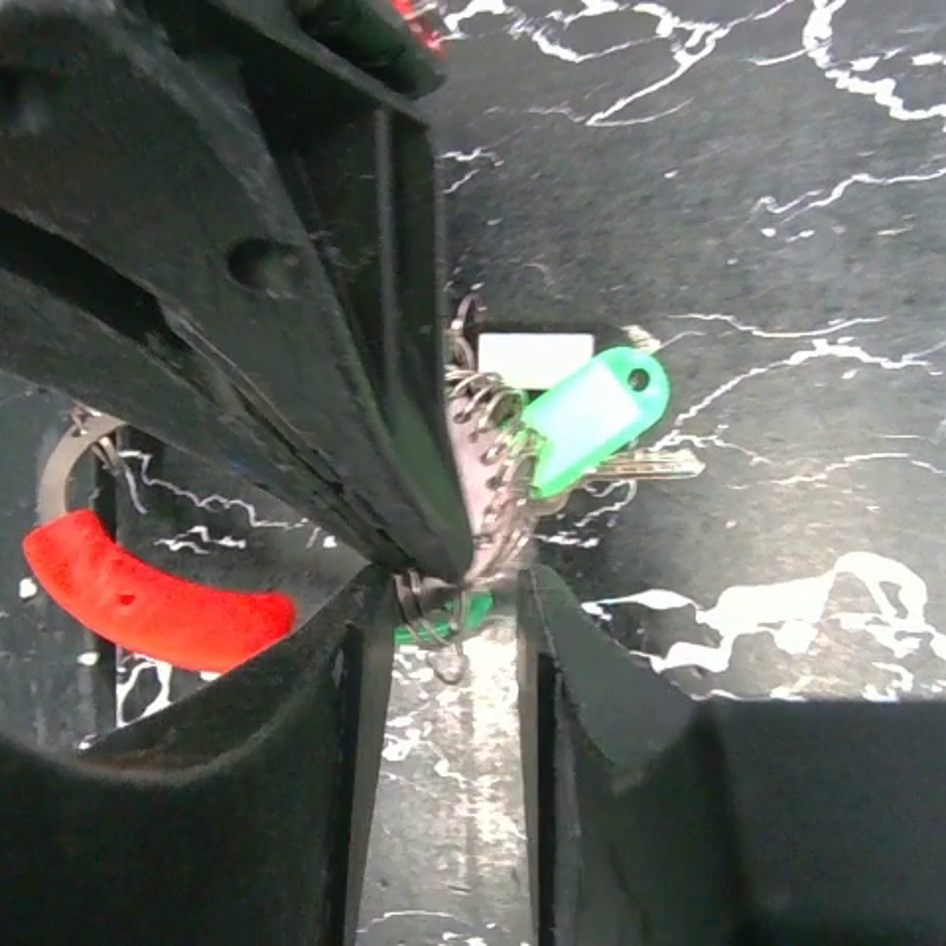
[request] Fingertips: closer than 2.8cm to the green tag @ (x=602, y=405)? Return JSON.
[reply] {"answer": false}
